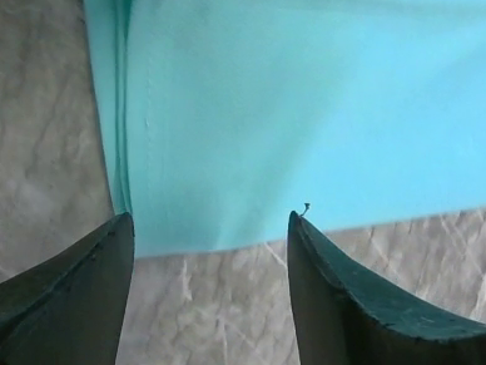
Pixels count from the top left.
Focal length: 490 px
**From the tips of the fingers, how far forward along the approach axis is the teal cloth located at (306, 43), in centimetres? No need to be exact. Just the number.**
8

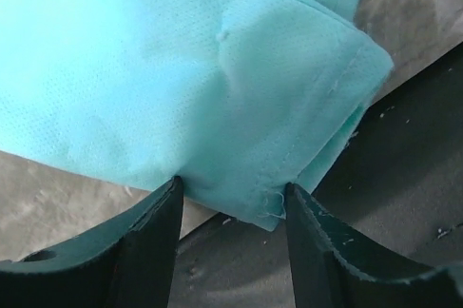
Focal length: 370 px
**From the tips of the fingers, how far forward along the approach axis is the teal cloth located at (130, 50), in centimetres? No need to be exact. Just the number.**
3

